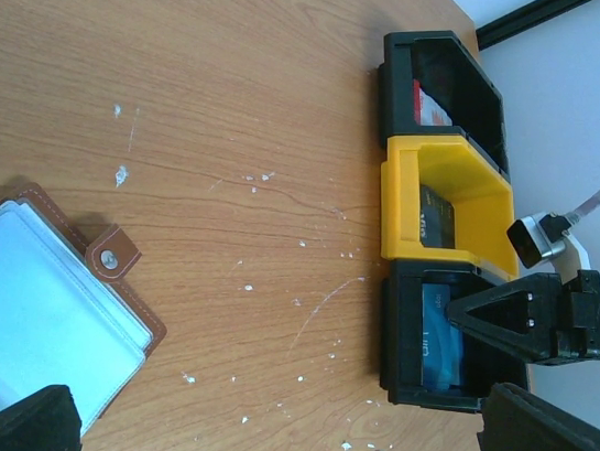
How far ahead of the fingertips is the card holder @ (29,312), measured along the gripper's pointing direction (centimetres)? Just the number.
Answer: 8.5
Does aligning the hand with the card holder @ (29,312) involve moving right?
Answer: no
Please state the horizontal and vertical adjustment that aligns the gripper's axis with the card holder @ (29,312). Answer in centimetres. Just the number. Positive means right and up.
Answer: -10.7, -2.9
